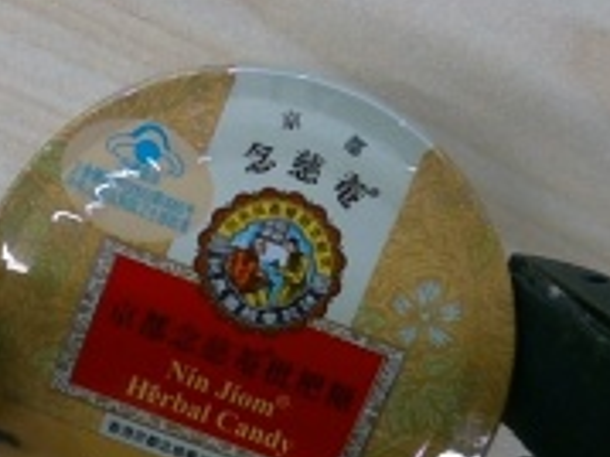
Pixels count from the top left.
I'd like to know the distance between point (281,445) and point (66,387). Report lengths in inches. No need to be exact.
approx. 1 in
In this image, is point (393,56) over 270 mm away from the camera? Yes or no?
no
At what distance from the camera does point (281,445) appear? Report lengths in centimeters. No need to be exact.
approx. 10 cm
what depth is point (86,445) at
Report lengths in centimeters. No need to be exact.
approx. 9 cm
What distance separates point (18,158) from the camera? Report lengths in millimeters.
approx. 110 mm
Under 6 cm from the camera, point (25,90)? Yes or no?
no
